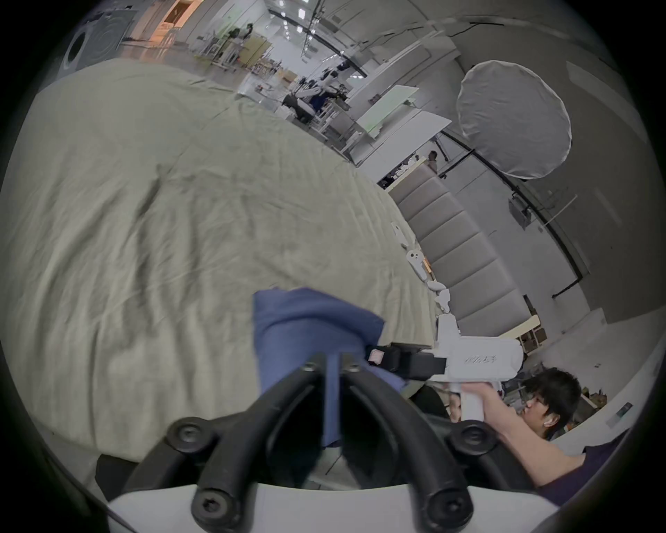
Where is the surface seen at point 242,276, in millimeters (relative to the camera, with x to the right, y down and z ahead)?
(-107, 10, 218)

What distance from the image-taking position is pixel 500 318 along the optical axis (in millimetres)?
651

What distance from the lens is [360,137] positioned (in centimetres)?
376.9

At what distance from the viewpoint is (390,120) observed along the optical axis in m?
3.210

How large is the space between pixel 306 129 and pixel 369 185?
2.947m

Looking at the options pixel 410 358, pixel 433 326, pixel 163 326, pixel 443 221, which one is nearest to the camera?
pixel 163 326

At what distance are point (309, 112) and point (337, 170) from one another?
342.4cm

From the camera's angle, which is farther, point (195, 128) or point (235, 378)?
point (195, 128)

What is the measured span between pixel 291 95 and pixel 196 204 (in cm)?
408.1

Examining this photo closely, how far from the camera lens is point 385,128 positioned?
3.221 meters

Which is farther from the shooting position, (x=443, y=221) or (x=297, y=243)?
(x=443, y=221)

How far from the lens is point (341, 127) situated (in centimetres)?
463.7

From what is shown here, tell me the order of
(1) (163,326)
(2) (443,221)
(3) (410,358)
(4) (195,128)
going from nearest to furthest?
(1) (163,326)
(3) (410,358)
(4) (195,128)
(2) (443,221)

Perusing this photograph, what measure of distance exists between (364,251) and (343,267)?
133 millimetres

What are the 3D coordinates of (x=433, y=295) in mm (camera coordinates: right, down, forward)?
(415, 117, 752)

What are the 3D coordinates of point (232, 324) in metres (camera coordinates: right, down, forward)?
(-0.102, 0.058, 0.178)

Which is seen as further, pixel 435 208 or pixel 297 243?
pixel 435 208

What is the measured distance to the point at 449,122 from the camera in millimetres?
1978

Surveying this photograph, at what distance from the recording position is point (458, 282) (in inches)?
32.70

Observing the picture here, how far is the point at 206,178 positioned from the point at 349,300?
31.4cm

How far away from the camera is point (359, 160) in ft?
11.456

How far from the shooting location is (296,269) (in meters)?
0.290

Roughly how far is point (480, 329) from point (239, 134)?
113.3 cm
